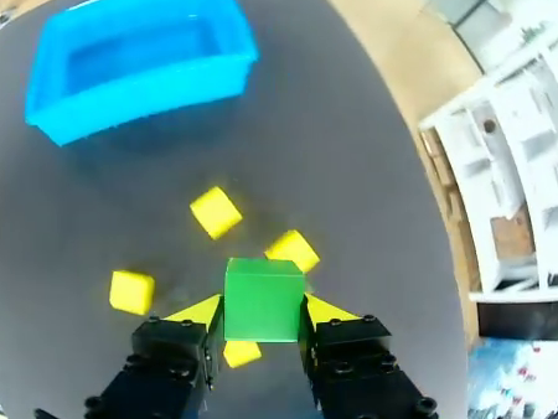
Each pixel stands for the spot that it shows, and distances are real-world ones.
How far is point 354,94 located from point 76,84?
35.9 cm

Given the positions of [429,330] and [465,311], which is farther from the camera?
[465,311]

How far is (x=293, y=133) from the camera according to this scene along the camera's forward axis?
0.905 ft

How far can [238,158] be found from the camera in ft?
0.839

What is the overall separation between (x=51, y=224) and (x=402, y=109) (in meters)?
1.564

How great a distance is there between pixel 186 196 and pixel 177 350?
0.624 feet

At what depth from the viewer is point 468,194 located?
115.8 centimetres

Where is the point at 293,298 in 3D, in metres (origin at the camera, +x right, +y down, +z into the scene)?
(0.006, 0.034, 0.097)

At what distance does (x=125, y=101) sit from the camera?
0.196 m

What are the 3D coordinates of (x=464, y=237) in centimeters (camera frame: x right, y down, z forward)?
(108.3, 16.8, 124.9)

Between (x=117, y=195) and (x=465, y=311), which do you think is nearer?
(x=117, y=195)

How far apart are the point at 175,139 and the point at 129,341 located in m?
0.206

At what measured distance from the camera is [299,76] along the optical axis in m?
0.293

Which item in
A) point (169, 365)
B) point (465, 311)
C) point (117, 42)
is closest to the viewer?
point (169, 365)

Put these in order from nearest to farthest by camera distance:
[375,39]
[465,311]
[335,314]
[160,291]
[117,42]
[335,314]
[160,291]
[117,42]
[465,311]
[375,39]

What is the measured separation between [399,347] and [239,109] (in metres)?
0.330

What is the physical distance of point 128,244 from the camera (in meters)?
0.214

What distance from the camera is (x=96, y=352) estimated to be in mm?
182

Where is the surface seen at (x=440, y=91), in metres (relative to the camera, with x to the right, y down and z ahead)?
(1.147, -0.825, 1.453)

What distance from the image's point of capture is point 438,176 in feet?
4.180

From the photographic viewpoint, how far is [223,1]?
0.221 m

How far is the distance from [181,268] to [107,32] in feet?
1.052

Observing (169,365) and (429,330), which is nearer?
(169,365)
